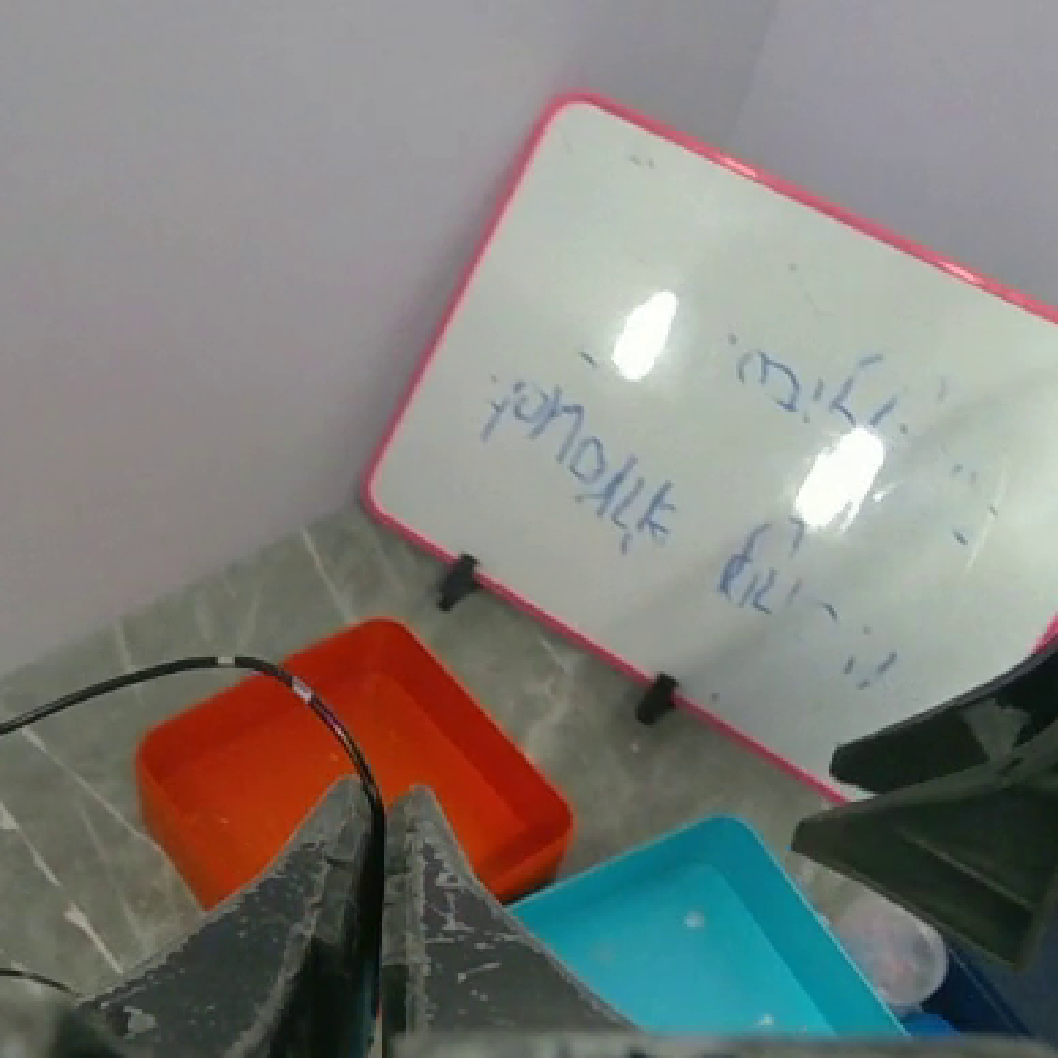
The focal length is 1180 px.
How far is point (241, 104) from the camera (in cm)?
57.6
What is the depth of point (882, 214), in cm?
80.7
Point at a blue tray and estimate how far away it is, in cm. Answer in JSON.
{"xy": [688, 933], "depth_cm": 67.3}
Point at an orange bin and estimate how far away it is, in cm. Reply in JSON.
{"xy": [238, 762], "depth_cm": 70.4}
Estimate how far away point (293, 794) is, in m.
0.69
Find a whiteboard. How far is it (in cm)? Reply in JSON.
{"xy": [770, 451], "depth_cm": 70.6}
